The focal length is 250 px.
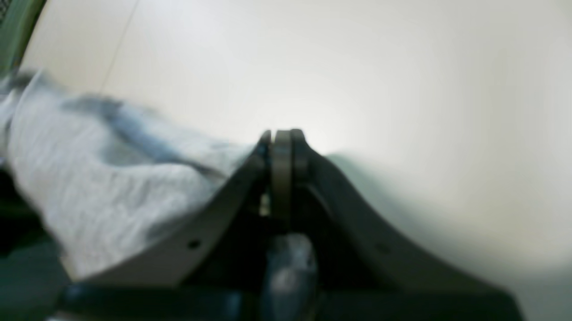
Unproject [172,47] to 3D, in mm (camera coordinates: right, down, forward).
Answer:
(-95, -95, 204)

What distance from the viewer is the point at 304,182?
91 millimetres

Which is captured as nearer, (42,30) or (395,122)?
(395,122)

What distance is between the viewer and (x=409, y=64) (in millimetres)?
125

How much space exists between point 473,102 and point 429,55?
3.1 cm

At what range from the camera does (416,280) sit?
0.049 meters

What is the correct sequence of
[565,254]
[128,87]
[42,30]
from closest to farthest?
1. [565,254]
2. [128,87]
3. [42,30]

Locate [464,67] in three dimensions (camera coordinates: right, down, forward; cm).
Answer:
(8.4, -4.4, 11.4)

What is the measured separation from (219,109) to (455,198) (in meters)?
0.150

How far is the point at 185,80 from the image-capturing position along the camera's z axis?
0.634ft

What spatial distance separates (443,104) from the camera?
11.7 centimetres

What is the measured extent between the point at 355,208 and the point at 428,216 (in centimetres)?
6.5

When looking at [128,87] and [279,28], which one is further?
[128,87]

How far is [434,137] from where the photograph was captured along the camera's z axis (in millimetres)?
117

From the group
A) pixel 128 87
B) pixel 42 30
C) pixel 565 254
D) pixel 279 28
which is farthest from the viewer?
pixel 42 30

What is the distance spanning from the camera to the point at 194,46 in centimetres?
19.4

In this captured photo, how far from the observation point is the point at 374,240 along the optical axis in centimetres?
6.1

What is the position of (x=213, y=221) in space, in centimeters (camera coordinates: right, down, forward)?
(-2.0, 1.7, 6.8)

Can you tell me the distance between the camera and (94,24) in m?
0.264

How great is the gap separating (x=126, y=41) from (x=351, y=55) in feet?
0.720

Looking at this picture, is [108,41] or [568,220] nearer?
[568,220]

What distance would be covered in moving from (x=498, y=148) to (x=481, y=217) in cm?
3.1

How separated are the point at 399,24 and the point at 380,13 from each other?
1.3cm
